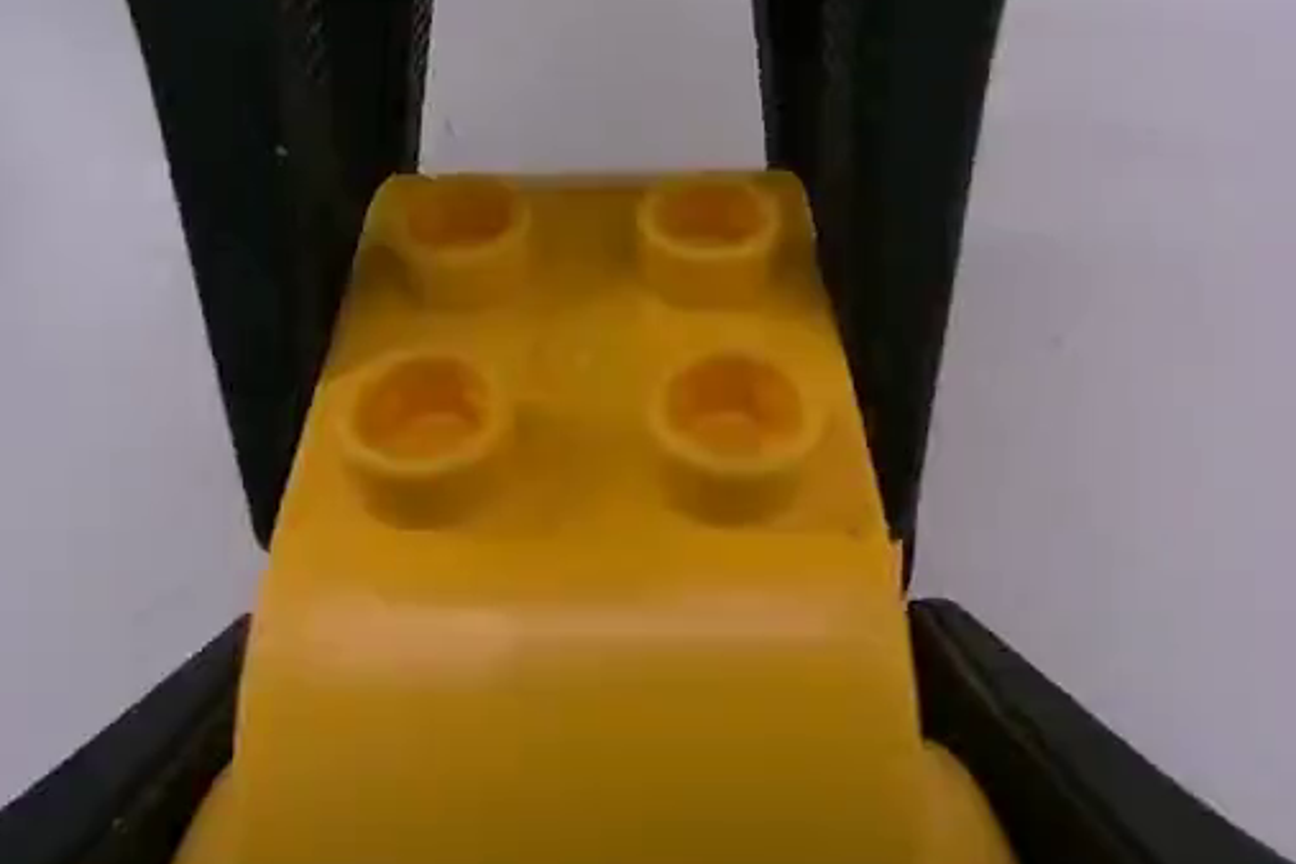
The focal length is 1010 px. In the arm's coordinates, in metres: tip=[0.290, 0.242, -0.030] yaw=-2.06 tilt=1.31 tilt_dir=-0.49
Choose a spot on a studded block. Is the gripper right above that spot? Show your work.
Studded block: pixel (578, 348)
Going straight down, the gripper lands at: (611, 663)
Error right in the image ≈ -0.003 m
Error up in the image ≈ -0.001 m
Image right, in the arm's axes = (cos(yaw), sin(yaw)) = (cos(-2.06), sin(-2.06)) = (-0.470, -0.883)
Image up, in the arm's axes = (-sin(yaw), cos(yaw)) = (0.883, -0.470)
Move = error right × image right + error up × image up = -0.003 × (-0.470, -0.883) + (-0.001) × (0.883, -0.470) = (0.001, 0.003) m
Goal = tip + move = (0.290, 0.242) + (0.001, 0.003) = (0.291, 0.245) m
Distance to move = √(0.001² + 0.003²) = 0.003 m
Lined up (within 0.02 m)? 0.003 < 0.02, so yes
